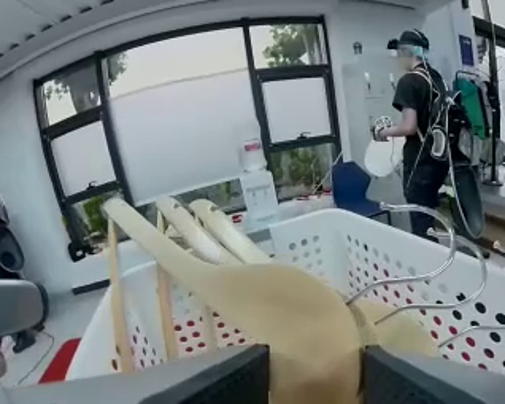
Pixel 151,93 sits 9.1 feet from the camera.
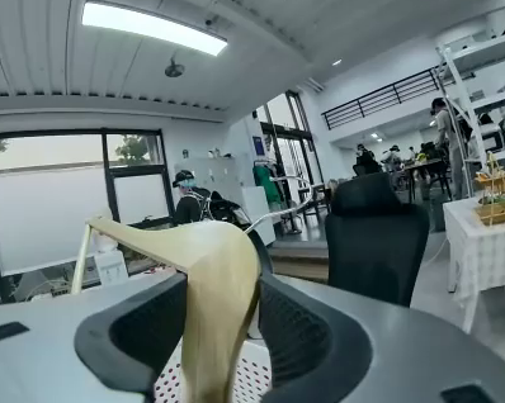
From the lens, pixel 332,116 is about 17.9 feet away.
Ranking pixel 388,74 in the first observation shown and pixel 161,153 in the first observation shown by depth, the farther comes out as pixel 161,153 in the first observation shown.
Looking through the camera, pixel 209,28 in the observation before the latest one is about 8.6 feet away.
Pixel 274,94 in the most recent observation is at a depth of 9.0 feet.
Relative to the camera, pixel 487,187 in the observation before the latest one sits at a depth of 7.3 feet.
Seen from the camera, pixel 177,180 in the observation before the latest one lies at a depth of 9.8 feet.
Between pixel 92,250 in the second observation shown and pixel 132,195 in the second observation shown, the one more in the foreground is pixel 92,250 in the second observation shown.
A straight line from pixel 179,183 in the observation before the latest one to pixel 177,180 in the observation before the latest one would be 0.2 feet long.
